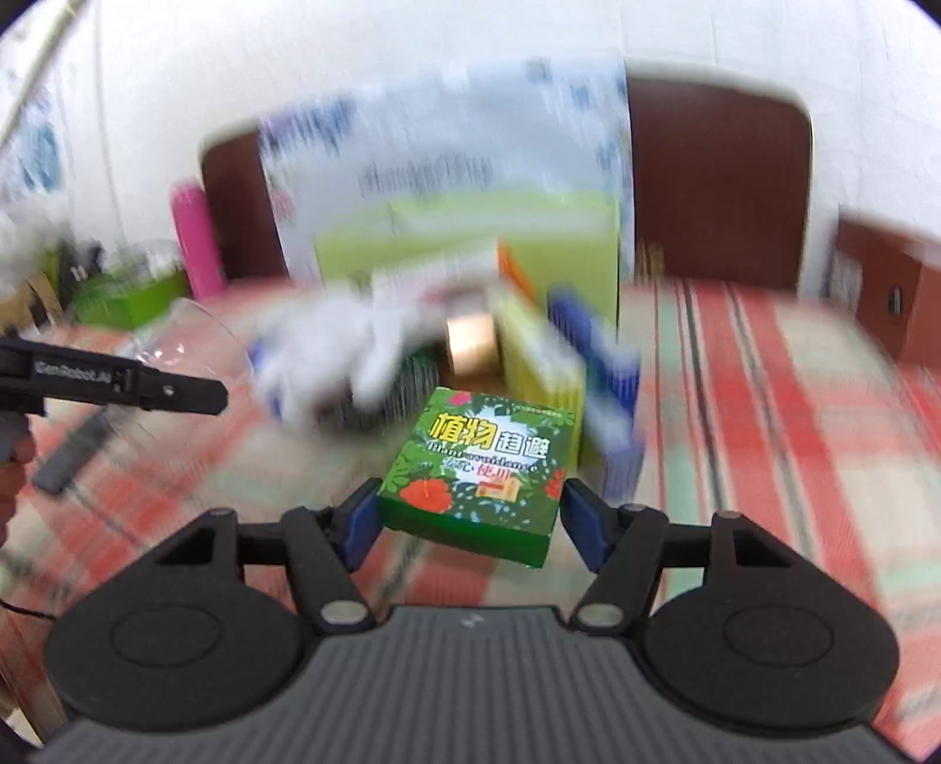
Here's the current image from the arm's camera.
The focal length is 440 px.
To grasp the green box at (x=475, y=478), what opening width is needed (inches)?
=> I'd put it at 2.0in.
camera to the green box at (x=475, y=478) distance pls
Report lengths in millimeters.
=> Estimated at 125mm.
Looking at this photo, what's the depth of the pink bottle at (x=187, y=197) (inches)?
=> 20.5in.
